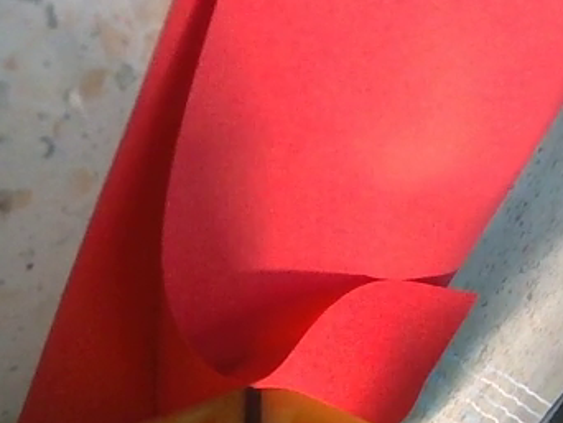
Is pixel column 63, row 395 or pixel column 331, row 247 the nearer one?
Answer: pixel column 63, row 395
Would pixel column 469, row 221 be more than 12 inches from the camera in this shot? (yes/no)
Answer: No.
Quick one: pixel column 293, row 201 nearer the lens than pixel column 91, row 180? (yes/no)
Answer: No.
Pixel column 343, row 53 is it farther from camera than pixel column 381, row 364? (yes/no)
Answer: No.
